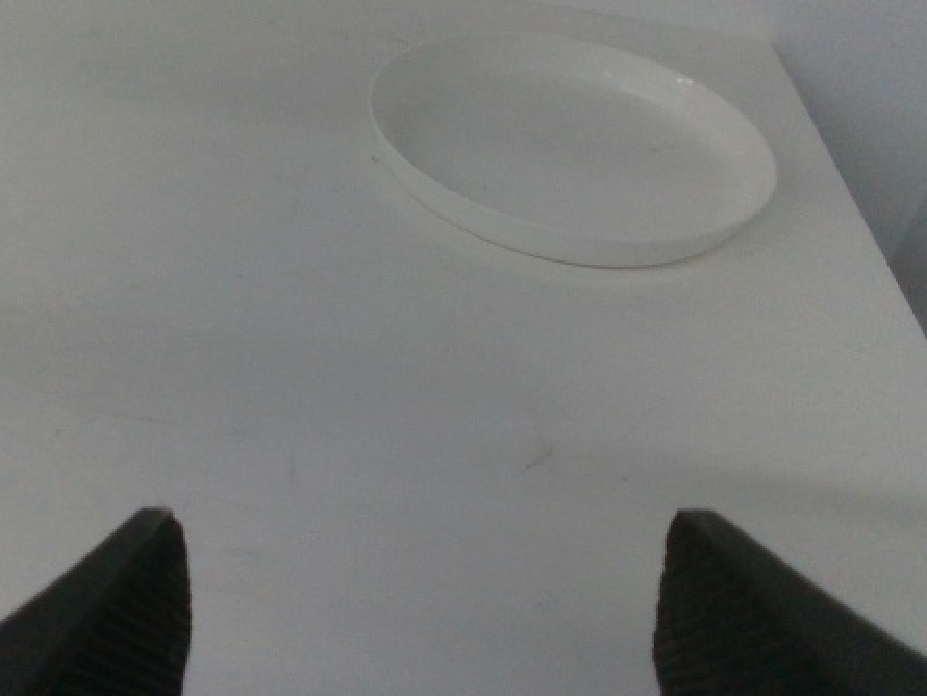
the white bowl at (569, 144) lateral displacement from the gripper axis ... 3.2 inches right
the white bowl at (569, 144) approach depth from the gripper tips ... 13.7 inches
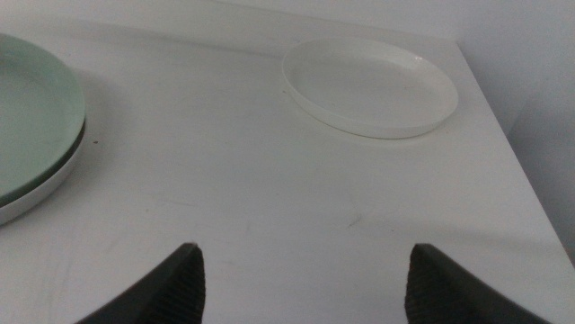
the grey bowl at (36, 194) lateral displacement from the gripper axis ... 6.5 inches left
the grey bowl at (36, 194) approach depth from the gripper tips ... 5.3 inches
